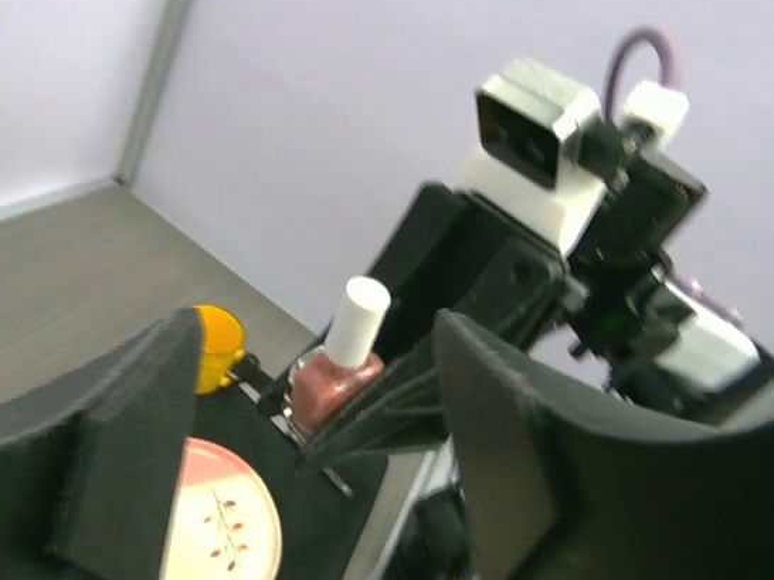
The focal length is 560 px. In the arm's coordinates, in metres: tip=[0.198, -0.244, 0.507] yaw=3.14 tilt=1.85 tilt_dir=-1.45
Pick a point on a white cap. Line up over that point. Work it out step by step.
White cap: at (352, 335)
Going straight down, the gripper lands: below the picture
Gap right in the picture ≈ 0.025 m
Gap up in the picture ≈ 0.034 m
Picture right, in the arm's axes = (cos(yaw), sin(yaw)) = (cos(3.14), sin(3.14)) = (-1.000, 0.002)
Picture up, in the arm's axes = (-sin(yaw), cos(yaw)) = (-0.002, -1.000)
Move = gap right * picture right + gap up * picture up = 0.025 * (-1.000, 0.002) + 0.034 * (-0.002, -1.000) = (-0.025, -0.034) m
New position = tip + move = (0.198, -0.244) + (-0.025, -0.034) = (0.173, -0.278) m
Length of the move = sqrt((-0.025)^2 + (-0.034)^2) = 0.042 m
Lined up before the move (within 0.02 m)? 0.042 >= 0.02, so no
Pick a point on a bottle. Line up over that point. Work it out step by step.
Bottle: at (339, 367)
Going straight down, the gripper lands: below the picture
Gap right in the picture ≈ 0.027 m
Gap up in the picture ≈ 0.034 m
Picture right, in the arm's axes = (cos(yaw), sin(yaw)) = (cos(3.14), sin(3.14)) = (-1.000, 0.002)
Picture up, in the arm's axes = (-sin(yaw), cos(yaw)) = (-0.002, -1.000)
Move = gap right * picture right + gap up * picture up = 0.027 * (-1.000, 0.002) + 0.034 * (-0.002, -1.000) = (-0.027, -0.034) m
New position = tip + move = (0.198, -0.244) + (-0.027, -0.034) = (0.171, -0.278) m
Length of the move = sqrt((-0.027)^2 + (-0.034)^2) = 0.043 m
Lined up before the move (within 0.02 m)? 0.043 >= 0.02, so no
